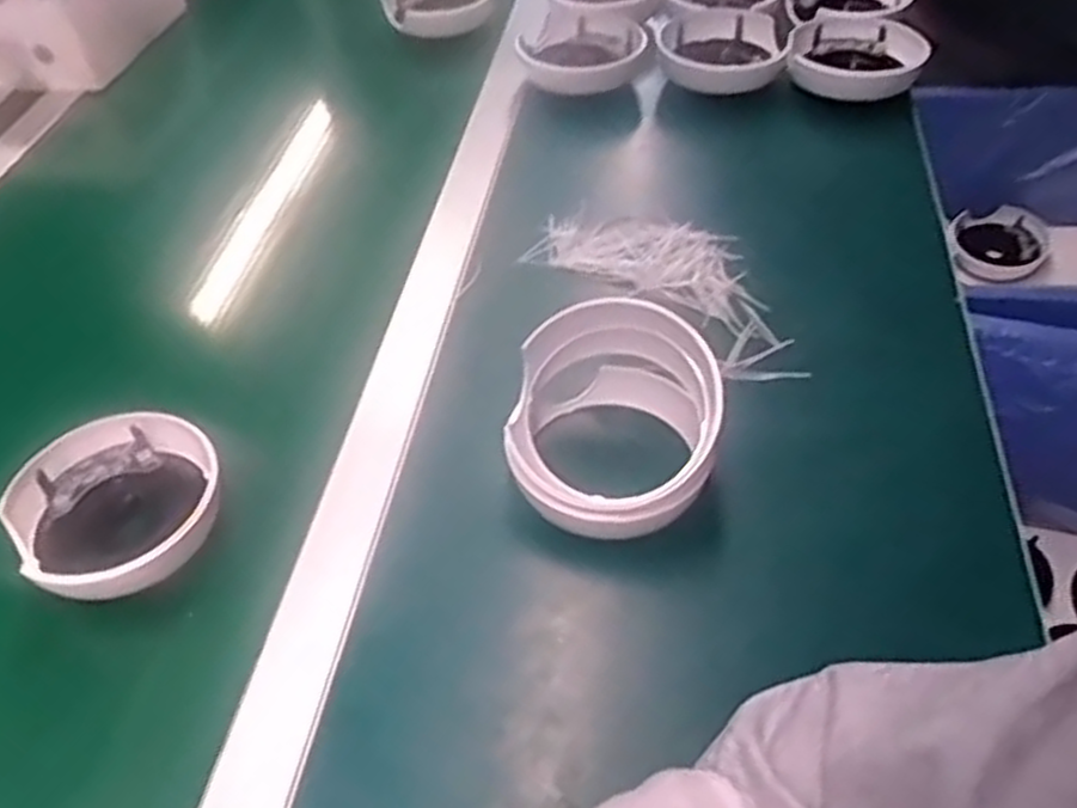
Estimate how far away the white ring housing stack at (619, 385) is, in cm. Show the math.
Opposite edges: (613, 297), (613, 539)
Actual span ≈ 13.8 cm
Span in the image = 539 - 297 = 242 px
Focal length ≈ 930 px
Depth = focal length × actual span / span in the image = 930 × 13.8 / 242 = 53.0 cm
